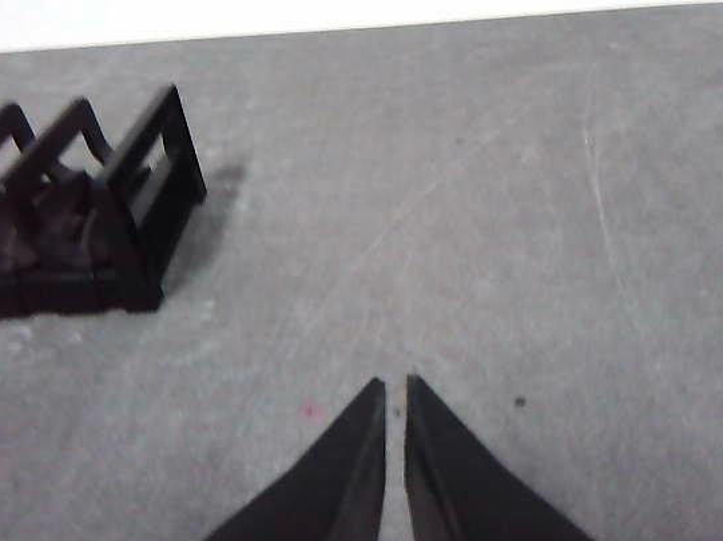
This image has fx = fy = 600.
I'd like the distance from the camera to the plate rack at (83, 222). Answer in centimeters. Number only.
33.9
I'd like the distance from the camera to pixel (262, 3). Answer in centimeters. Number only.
66.4
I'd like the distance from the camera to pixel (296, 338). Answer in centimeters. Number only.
29.7
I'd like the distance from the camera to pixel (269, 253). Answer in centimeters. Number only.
35.3
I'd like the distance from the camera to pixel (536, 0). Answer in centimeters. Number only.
65.7
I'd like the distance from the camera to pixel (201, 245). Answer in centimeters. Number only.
36.5
